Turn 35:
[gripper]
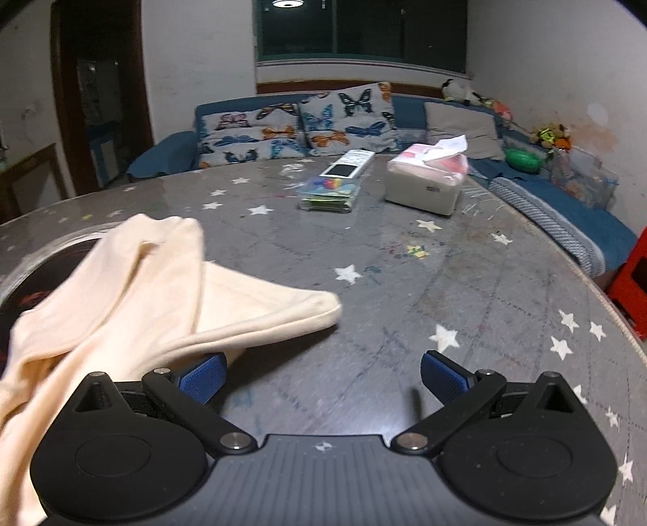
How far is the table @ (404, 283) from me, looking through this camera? 23.5 centimetres.
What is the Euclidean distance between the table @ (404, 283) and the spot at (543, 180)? 187.9 centimetres.
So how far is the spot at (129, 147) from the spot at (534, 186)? 402.8 centimetres.
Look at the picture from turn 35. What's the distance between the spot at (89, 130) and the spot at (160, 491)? 343.9 centimetres.
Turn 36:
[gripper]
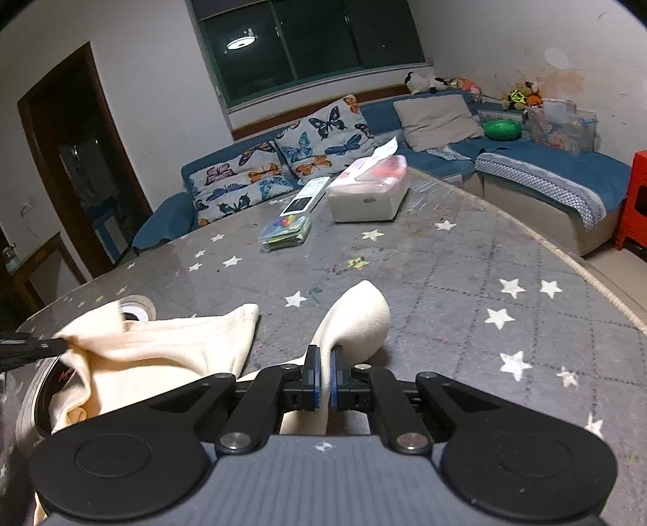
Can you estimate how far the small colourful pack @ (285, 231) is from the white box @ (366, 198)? 11.3 centimetres.
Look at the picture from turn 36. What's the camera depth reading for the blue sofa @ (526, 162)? 116.8 centimetres.
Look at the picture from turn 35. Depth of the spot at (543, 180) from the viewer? 143.2 centimetres.
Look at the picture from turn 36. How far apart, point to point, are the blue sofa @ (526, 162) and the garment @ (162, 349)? 162.2 centimetres.
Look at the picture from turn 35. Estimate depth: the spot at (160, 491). 3.6 centimetres.
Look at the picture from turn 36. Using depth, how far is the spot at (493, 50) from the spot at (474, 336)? 250.7 centimetres.
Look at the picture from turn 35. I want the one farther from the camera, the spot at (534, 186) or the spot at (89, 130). The spot at (89, 130).
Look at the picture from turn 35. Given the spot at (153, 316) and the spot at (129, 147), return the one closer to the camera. The spot at (153, 316).
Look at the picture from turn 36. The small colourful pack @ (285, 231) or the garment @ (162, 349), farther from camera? The small colourful pack.
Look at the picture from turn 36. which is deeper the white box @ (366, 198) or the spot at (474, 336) The white box @ (366, 198).
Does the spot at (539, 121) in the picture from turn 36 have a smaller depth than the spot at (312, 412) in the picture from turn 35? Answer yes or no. No.
